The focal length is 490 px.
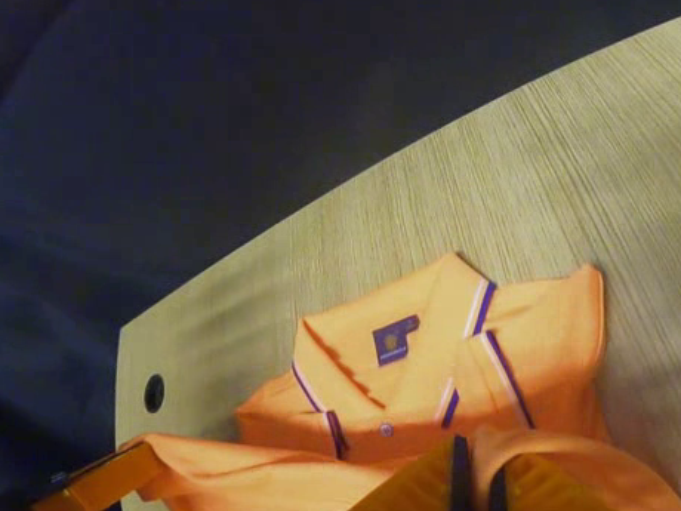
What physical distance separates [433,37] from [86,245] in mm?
452

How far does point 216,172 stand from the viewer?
42.0 centimetres

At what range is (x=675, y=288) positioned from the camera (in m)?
0.211

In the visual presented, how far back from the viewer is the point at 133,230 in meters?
0.493

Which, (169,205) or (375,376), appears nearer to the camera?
(375,376)

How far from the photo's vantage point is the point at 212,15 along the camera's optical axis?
26.4 centimetres

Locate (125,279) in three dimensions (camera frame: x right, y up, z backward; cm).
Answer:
(-29.3, -3.6, -59.4)

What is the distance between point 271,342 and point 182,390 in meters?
0.155

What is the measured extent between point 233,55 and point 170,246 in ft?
0.978

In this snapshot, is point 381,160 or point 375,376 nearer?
point 375,376

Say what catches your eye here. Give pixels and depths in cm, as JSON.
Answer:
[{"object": "shirt", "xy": [406, 399], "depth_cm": 28.5}]

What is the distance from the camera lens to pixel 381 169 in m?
0.428

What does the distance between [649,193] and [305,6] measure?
0.257 metres

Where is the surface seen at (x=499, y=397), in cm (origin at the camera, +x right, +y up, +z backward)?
(8.6, -9.2, -24.7)

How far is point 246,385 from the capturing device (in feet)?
1.375

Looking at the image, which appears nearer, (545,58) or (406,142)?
(545,58)

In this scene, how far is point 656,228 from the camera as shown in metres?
0.233

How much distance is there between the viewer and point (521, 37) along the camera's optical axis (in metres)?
0.300
